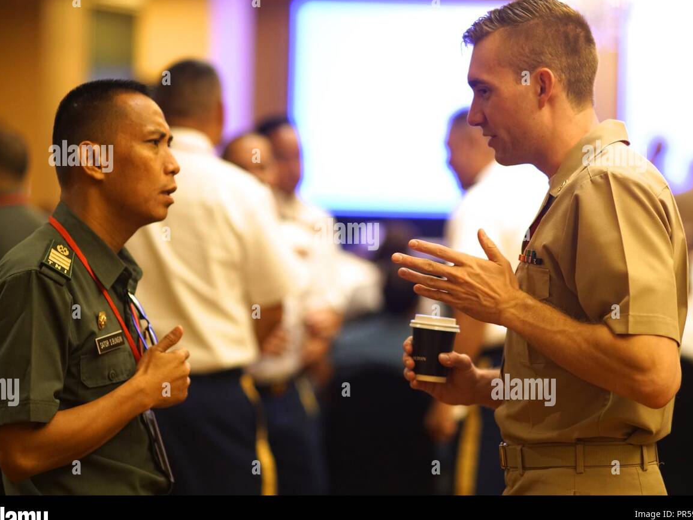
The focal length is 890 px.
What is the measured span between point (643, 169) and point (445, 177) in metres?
5.44

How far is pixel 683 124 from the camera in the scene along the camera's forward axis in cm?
654

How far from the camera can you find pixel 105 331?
1663mm

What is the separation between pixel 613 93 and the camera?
22.4 ft

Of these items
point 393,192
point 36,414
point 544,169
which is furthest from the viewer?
point 393,192

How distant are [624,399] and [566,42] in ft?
2.26

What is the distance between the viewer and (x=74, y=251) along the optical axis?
166cm

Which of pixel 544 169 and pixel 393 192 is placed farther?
pixel 393 192

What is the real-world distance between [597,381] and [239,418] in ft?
4.86

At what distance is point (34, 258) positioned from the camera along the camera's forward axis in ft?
5.20

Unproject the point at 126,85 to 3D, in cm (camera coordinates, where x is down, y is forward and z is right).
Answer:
(-36, 180, -45)

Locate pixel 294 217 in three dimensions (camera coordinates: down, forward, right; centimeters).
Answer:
(-20, 416, -24)

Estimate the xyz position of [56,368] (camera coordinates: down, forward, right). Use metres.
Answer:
(0.19, 1.55, -0.51)

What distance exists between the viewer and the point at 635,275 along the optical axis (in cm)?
150

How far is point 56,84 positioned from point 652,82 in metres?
5.05

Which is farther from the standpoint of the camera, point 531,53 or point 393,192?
point 393,192

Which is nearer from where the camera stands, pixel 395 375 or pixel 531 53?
pixel 531 53

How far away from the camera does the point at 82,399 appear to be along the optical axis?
5.33 ft

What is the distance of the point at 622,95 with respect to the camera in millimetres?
6784

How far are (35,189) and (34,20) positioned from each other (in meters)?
1.49

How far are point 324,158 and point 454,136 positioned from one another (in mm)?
3635

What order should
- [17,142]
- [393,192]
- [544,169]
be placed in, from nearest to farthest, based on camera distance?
[544,169]
[17,142]
[393,192]

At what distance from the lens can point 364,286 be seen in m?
4.68
